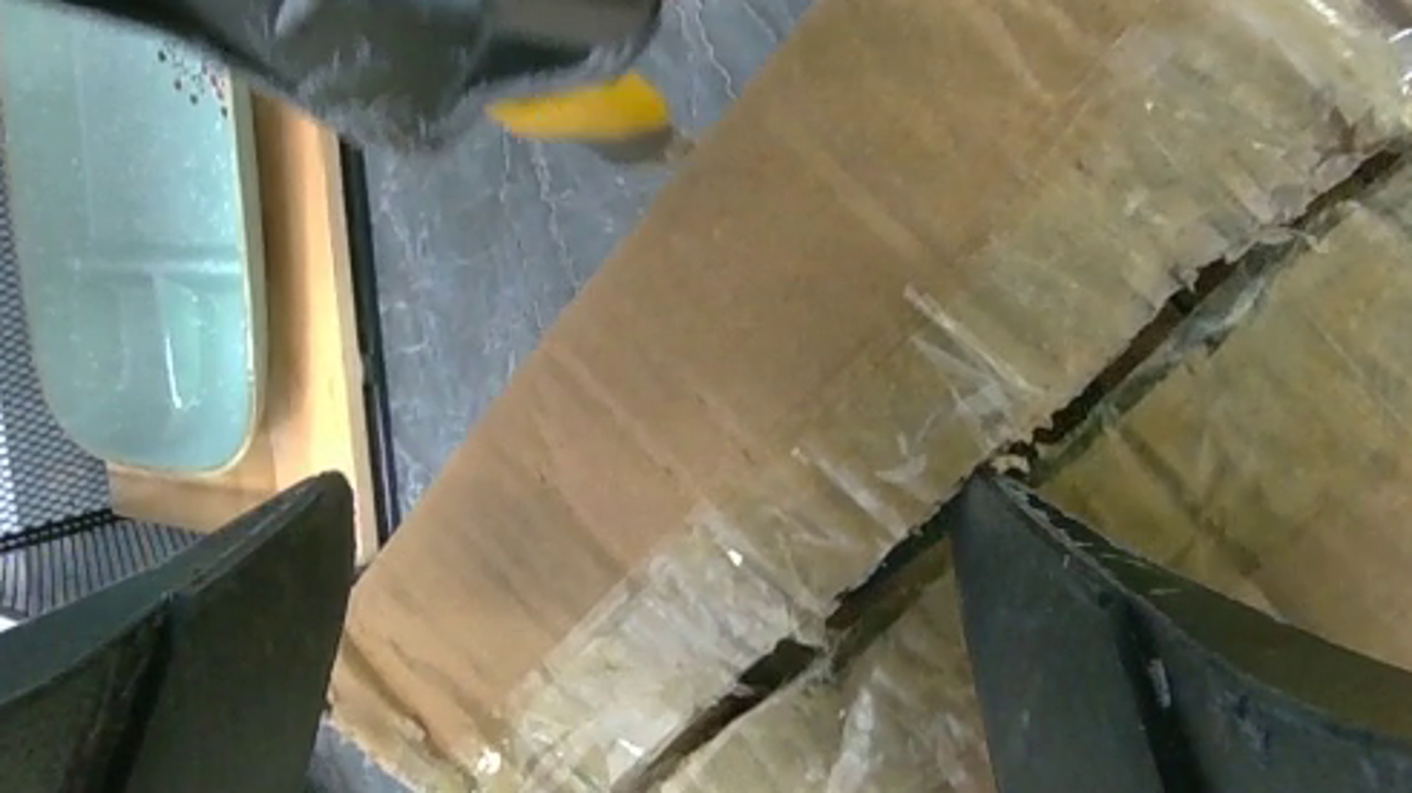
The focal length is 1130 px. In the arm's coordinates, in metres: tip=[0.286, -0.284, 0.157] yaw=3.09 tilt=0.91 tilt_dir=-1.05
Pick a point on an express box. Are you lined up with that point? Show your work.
Express box: at (881, 208)
Spot straight below the gripper: (683, 483)
Error right in the image ≈ 0.029 m
Error up in the image ≈ 0.038 m
Image right, in the arm's axes = (cos(yaw), sin(yaw)) = (cos(3.09), sin(3.09)) = (-0.999, 0.052)
Image up, in the arm's axes = (-sin(yaw), cos(yaw)) = (-0.052, -0.999)
Move = error right * image right + error up * image up = 0.029 * (-0.999, 0.052) + 0.038 * (-0.052, -0.999) = (-0.031, -0.036) m
Target = tip + move = (0.286, -0.284) + (-0.031, -0.036) = (0.255, -0.320) m
Distance to move = sqrt((-0.031)^2 + (-0.036)^2) = 0.048 m
Lined up (within 0.02 m)? 0.048 >= 0.02, so no
